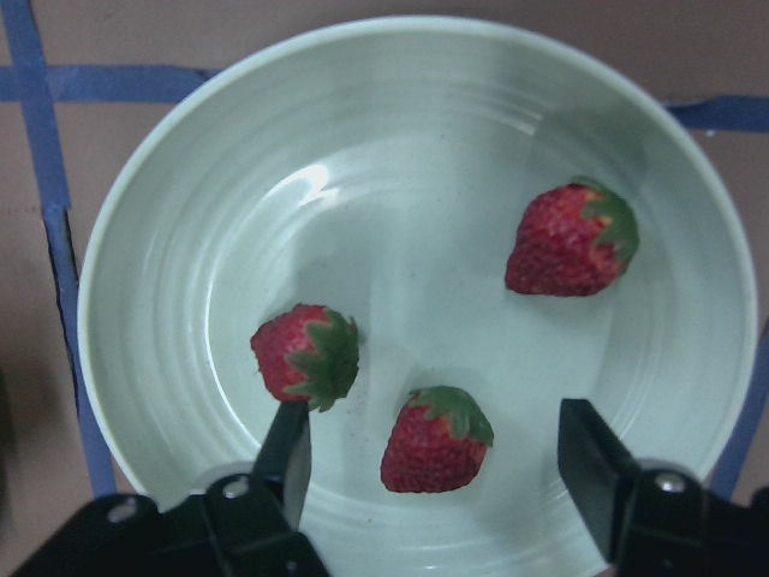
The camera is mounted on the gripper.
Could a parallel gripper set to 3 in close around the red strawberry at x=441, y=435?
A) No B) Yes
B) Yes
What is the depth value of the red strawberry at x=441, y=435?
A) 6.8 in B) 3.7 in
A) 6.8 in
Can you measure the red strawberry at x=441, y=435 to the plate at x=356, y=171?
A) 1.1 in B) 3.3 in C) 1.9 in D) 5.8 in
B) 3.3 in
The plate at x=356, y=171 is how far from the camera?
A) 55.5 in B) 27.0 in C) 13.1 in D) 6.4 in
D) 6.4 in
